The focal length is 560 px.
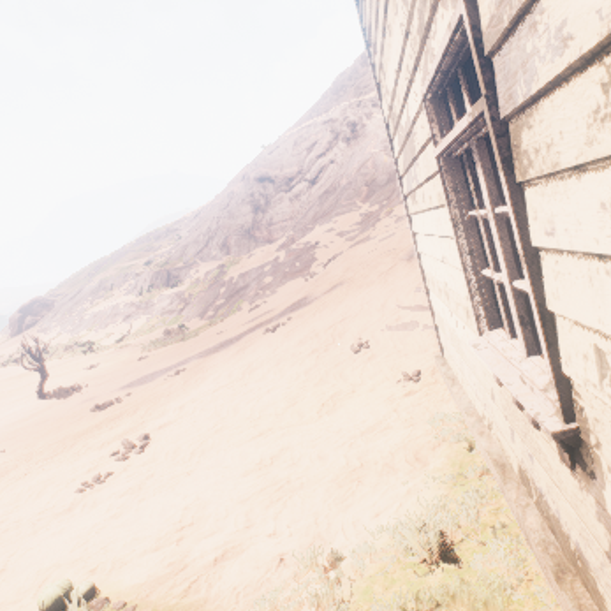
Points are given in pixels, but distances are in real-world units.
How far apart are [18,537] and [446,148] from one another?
7.40 metres

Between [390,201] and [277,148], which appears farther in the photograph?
[277,148]

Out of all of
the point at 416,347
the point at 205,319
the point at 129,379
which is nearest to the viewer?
the point at 416,347

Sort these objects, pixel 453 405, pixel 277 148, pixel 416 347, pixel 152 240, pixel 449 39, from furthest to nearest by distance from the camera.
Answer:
pixel 152 240 → pixel 277 148 → pixel 416 347 → pixel 453 405 → pixel 449 39

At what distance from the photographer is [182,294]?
97.2 feet

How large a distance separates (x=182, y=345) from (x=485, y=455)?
16.9 m

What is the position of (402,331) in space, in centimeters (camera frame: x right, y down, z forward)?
(201, 48, 1153)

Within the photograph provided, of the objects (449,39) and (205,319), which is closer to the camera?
(449,39)

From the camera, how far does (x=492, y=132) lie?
1.79 meters

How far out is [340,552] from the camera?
5.10 m

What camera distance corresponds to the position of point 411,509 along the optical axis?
5.60 metres

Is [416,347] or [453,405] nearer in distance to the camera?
[453,405]

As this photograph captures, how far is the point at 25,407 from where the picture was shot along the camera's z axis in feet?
54.0

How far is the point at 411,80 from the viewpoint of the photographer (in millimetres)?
3530

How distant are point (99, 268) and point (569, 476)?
58558mm

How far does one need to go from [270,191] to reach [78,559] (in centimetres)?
3053

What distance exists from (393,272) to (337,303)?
177 centimetres

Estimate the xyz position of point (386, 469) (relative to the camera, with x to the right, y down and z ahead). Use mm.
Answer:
(943, 1808, 6626)

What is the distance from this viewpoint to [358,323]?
1236cm

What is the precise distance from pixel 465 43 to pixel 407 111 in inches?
83.5

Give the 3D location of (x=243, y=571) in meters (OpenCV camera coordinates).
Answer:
(-0.52, 2.31, 5.40)

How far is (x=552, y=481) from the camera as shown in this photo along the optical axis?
2.48 m

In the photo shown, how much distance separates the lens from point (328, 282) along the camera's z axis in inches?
660
